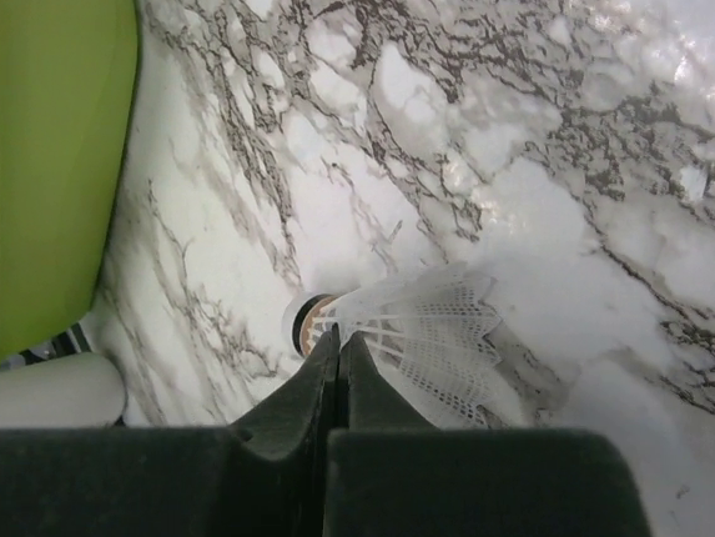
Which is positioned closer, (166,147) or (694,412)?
(694,412)

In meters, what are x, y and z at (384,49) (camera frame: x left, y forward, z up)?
(-0.009, 0.161, 0.072)

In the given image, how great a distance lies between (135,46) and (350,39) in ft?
0.530

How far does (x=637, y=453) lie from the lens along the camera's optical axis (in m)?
0.125

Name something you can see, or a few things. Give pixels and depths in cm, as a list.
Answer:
- shuttlecock [426, 337]: 16.9 cm

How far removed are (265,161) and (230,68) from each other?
0.047 meters

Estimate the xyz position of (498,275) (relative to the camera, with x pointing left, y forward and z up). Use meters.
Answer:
(-0.042, 0.146, -0.002)

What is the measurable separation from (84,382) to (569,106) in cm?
38.0

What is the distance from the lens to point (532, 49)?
0.128 meters

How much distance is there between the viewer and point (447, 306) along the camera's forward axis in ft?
0.525

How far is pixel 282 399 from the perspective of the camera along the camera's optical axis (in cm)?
9.3

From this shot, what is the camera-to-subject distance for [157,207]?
11.66 inches

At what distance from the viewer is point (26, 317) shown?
0.345 m

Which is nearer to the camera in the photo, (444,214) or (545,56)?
(545,56)

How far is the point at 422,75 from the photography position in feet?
0.500

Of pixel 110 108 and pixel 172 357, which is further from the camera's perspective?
pixel 172 357

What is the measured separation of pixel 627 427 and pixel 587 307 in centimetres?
3.3

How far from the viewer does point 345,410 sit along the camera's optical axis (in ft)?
0.288
